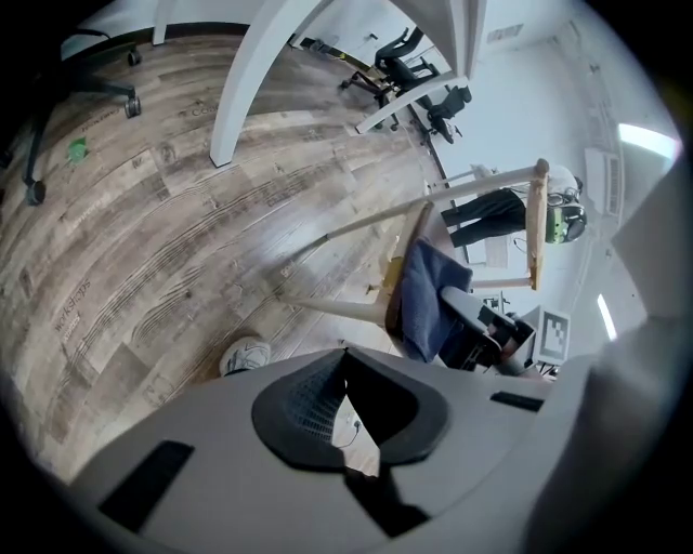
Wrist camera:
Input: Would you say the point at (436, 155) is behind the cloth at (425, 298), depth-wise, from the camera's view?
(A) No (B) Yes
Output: B
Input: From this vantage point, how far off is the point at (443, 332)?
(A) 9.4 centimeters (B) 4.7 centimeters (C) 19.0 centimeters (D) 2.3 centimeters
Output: C
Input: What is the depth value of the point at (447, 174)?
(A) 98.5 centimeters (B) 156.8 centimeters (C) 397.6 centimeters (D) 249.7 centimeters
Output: D
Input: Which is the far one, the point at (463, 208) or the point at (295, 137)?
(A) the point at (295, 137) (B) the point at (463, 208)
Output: B
